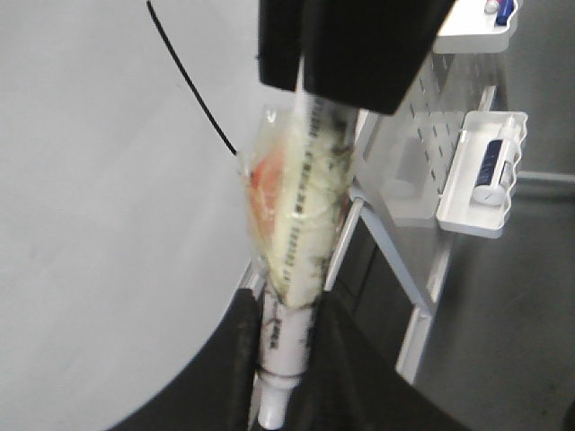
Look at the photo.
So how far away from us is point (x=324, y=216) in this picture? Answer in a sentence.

The estimated depth of point (x=324, y=216) from the camera is 9.0 cm.

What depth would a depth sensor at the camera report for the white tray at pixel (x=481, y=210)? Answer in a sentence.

Measured from the camera, the white tray at pixel (x=481, y=210) is 59.5 cm away.

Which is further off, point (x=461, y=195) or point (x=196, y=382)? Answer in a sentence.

Out of point (x=461, y=195) and point (x=196, y=382), the one further from the camera is point (x=461, y=195).

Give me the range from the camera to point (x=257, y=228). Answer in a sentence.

The estimated depth of point (x=257, y=228) from the camera is 9.7 cm.

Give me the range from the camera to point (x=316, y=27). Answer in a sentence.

The z-distance from the camera to point (x=316, y=27) is 7.1 cm.

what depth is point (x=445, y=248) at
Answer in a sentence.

The camera sees point (x=445, y=248) at a depth of 63.9 cm.

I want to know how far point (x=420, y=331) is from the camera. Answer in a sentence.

The z-distance from the camera to point (x=420, y=331) is 60.1 cm.

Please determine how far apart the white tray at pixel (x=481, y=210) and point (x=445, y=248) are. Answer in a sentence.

The distance of the white tray at pixel (x=481, y=210) from point (x=445, y=248) is about 7.8 cm.

